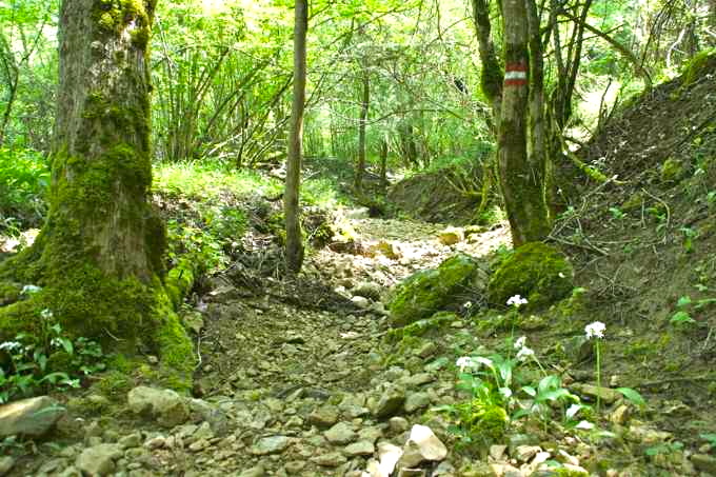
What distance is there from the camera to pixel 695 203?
3711 millimetres

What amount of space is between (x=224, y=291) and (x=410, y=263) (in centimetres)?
311

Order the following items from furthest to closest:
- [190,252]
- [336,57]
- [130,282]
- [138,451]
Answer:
[336,57], [190,252], [130,282], [138,451]

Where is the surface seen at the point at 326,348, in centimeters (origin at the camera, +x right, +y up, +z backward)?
(-27, -94, -448)

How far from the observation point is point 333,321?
5.25 m

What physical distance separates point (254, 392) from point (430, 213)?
955 cm

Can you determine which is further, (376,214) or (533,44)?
(376,214)

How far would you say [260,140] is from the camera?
13.2 metres

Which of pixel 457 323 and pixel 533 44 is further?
pixel 533 44

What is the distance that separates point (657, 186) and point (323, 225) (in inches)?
174

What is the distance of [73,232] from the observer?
3426 millimetres

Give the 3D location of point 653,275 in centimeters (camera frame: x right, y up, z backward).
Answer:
(192, -24, -340)

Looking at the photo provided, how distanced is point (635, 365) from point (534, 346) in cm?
68

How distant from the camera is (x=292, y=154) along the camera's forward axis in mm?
6059

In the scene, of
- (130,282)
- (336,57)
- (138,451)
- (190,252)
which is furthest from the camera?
(336,57)

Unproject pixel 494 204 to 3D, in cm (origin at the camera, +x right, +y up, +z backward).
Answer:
(263, 65, -1010)

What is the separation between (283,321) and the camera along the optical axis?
5047mm

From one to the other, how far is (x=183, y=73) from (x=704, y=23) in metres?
9.01

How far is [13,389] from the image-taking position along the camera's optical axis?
8.89ft

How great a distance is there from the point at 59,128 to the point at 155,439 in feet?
8.19

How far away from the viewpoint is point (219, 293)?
16.6 feet

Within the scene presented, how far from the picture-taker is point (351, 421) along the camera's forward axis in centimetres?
280

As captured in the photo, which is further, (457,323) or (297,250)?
(297,250)
